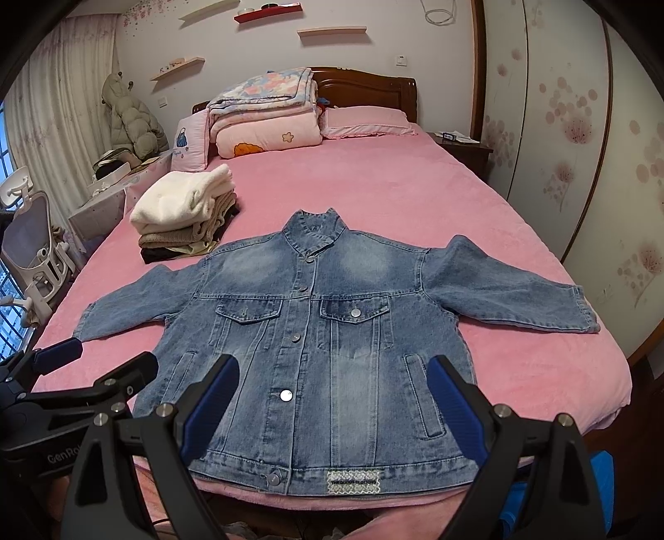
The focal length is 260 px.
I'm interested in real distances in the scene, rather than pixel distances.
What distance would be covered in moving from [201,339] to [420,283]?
0.429m

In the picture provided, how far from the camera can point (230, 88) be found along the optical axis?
1.115 metres

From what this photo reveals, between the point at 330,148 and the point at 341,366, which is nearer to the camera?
the point at 341,366

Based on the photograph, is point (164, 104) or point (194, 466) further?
point (164, 104)

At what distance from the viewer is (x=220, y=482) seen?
25.2cm

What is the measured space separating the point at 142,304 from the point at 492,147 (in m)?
2.423

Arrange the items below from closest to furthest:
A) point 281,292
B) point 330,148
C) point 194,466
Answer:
point 194,466, point 281,292, point 330,148

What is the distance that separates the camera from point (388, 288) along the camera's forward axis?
0.483 meters

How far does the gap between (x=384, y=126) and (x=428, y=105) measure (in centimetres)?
67.3

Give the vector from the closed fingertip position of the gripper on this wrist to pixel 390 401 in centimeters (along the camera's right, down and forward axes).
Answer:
(7.7, 11.9, 18.9)

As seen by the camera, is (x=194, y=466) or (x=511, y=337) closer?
(x=194, y=466)

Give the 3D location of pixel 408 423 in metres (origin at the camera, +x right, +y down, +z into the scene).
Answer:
(0.101, 0.181, 0.295)

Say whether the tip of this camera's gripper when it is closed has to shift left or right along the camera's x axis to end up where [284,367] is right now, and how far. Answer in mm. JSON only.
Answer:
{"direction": "left", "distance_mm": 75}

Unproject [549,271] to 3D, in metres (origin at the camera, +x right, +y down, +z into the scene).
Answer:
(0.571, -0.042, 0.493)

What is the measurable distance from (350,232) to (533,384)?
52.3 cm

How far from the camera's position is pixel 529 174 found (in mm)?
1205

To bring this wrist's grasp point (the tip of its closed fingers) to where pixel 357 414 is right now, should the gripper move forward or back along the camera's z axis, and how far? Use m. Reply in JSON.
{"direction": "forward", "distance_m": 0.181}

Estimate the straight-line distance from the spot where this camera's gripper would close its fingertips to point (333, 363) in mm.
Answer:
258

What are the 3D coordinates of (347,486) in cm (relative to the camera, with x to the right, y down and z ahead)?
(1.8, 24.6, 24.3)

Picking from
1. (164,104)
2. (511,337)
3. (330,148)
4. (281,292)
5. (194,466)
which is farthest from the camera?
(164,104)

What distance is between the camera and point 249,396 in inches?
13.23

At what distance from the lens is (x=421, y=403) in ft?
1.022

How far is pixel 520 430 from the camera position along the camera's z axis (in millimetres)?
60

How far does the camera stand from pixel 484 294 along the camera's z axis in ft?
1.455

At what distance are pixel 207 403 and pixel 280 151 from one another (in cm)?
147.9

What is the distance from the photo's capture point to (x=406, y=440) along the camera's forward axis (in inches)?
10.97

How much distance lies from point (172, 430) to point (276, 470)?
0.264m
